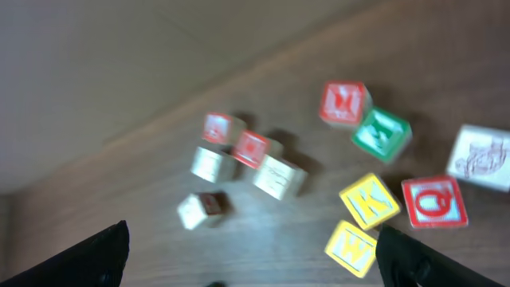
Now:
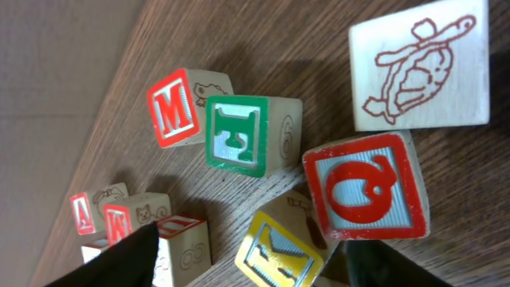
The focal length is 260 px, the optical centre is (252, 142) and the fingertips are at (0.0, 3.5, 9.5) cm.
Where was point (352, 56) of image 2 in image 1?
[459, 137]
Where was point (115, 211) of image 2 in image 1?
[255, 139]
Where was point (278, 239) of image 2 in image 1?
[376, 192]
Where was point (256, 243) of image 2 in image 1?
[360, 189]
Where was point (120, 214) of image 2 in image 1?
[261, 142]
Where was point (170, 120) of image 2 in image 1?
[336, 105]
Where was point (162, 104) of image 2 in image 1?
[336, 94]
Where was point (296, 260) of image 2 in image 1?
[380, 205]
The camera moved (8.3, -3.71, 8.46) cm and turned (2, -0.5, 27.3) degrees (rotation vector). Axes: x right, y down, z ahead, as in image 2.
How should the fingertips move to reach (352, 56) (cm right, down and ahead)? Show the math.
In image 1: (459, 137)
Lens distortion: small
Without the rotation = (459, 137) rotated by (-2, 0.5, -27.3) degrees = (438, 51)
Parallax in x = 438 − 352 = 86 px
Pixels from centre = 438 − 252 = 186 px
Depth = (focal length × move right − pixels from centre × move ahead) / parallax = (260 × 8.3 − 186 × 8.46) / 86 = (2158 − 1573.56) / 86 = 584.44 / 86 = 6.8 cm
Right of the camera = (x − centre x) × depth / focal length = (352 − 252) × 6.8 / 260 = 2.6 cm
Down from the camera = (y − centre y) × depth / focal length = (56 − 142) × 6.8 / 260 = -2.2 cm
From the fingertips = (right, down, depth) − fingertips = (2.6, -2.2, 6.8) − (0.0, 3.5, 9.5) = (2.6, -5.7, -2.7) cm
Between the fingers? no
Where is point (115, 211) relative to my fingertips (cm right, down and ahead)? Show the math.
In image 1: (255, 139)
Lens distortion: small
Without the rotation = (255, 139) rotated by (-2, 0.5, -27.3) degrees = (258, 146)
Parallax in x = 258 − 115 = 143 px
Pixels from centre = 258 − 252 = 6 px
Depth = (focal length × move right − pixels from centre × move ahead) / parallax = (260 × 8.3 − 6 × 8.46) / 143 = (2158 − 50.76) / 143 = 2107.24 / 143 = 14.7 cm
Right of the camera = (x − centre x) × depth / focal length = (115 − 252) × 14.7 / 260 = -7.7 cm
Down from the camera = (y − centre y) × depth / focal length = (211 − 142) × 14.7 / 260 = 3.9 cm
From the fingertips = (right, down, depth) − fingertips = (-7.7, 3.9, 14.7) − (0.0, 3.5, 9.5) = (-7.7, 0.4, 5.2) cm
Between the fingers? no
